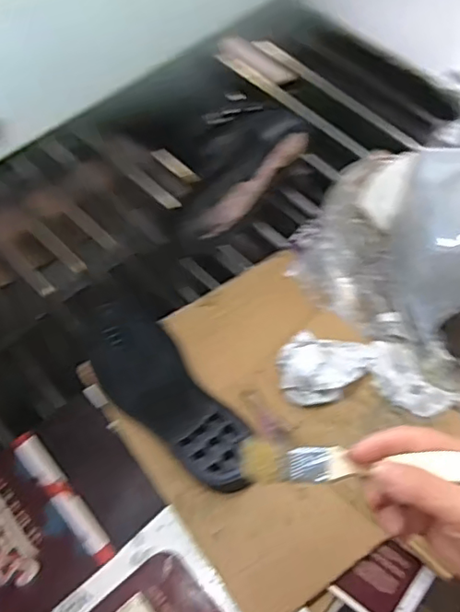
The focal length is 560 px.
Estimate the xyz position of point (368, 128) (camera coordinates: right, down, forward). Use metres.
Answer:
(0.202, -0.246, 0.826)

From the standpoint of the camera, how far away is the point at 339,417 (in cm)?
51.3

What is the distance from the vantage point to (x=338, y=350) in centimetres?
53.2

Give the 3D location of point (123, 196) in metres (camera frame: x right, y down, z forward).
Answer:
(-0.185, -0.189, 1.120)

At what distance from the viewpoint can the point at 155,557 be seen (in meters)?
0.479

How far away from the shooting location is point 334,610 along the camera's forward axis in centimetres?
43.1

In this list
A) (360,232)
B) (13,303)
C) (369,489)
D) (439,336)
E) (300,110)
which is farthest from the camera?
(13,303)

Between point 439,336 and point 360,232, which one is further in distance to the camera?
point 360,232

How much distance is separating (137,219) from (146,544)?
74.2cm

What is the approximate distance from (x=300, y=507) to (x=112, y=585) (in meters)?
0.176

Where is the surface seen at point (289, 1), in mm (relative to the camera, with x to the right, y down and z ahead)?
(91, -407, 843)

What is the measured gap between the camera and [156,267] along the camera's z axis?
3.770 ft

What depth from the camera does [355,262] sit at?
0.608m

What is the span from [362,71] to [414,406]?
1.905 ft

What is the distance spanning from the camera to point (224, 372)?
567mm

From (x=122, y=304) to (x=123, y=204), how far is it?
0.593 ft

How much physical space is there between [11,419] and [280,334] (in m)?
0.321

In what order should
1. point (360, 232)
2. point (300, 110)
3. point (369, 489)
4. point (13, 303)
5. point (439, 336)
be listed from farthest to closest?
point (13, 303), point (300, 110), point (360, 232), point (439, 336), point (369, 489)

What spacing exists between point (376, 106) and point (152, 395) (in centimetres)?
61.1

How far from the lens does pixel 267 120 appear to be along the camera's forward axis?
0.787 metres

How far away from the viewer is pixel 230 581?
17.70 inches

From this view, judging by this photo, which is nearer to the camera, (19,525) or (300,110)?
(19,525)

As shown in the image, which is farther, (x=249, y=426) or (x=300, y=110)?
(x=300, y=110)
